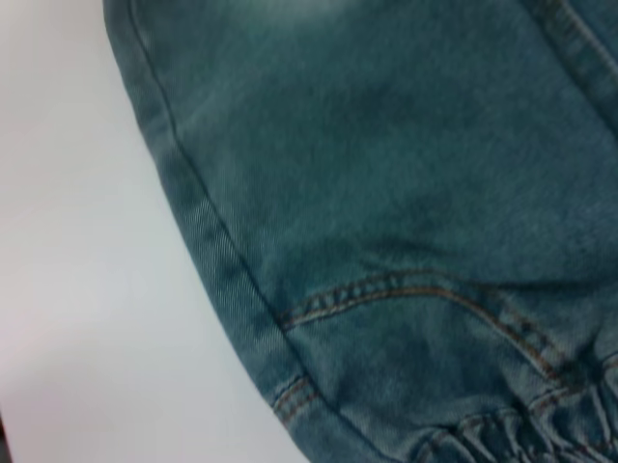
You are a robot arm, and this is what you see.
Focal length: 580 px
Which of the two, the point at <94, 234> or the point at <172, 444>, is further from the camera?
the point at <94, 234>
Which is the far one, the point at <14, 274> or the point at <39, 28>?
the point at <39, 28>
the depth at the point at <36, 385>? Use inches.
10.5 inches
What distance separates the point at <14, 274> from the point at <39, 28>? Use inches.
5.7 inches
